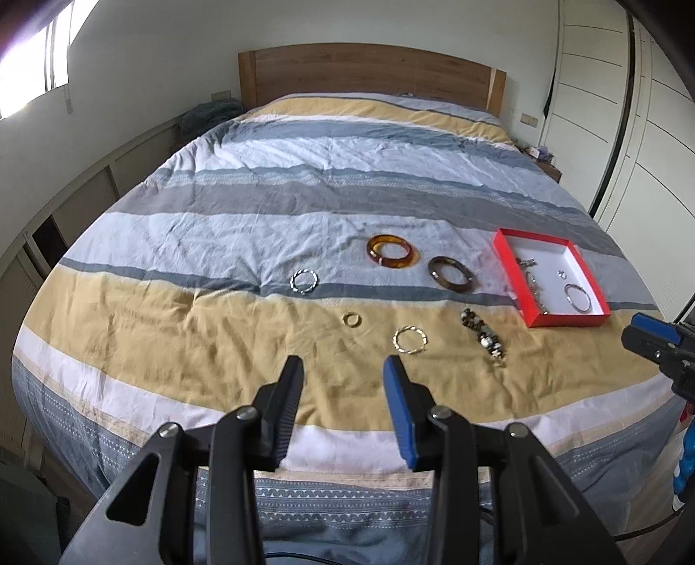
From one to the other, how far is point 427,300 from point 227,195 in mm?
497

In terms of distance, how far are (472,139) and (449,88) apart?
63.0 cm

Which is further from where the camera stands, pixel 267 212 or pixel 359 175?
pixel 359 175

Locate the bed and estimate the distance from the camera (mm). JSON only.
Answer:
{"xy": [303, 182], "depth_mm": 599}

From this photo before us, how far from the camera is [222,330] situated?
31.4cm

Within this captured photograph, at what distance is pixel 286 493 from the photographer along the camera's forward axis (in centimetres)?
18.0

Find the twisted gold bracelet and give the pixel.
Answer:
(411, 338)

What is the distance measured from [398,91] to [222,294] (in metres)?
1.772

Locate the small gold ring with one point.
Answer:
(352, 318)

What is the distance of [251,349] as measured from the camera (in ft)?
0.985

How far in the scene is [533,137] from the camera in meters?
1.493

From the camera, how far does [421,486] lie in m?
0.199

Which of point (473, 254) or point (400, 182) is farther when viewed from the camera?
point (400, 182)

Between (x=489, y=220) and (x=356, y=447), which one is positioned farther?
(x=489, y=220)

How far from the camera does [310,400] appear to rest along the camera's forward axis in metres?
0.263

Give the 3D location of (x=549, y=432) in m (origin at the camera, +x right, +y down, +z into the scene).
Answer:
(0.244, 0.166, 0.213)

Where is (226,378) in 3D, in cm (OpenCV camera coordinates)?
(-13.6, 9.8, 27.5)

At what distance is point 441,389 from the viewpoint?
270 mm

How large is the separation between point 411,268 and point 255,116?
135.7cm

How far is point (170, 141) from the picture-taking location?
132.3 cm
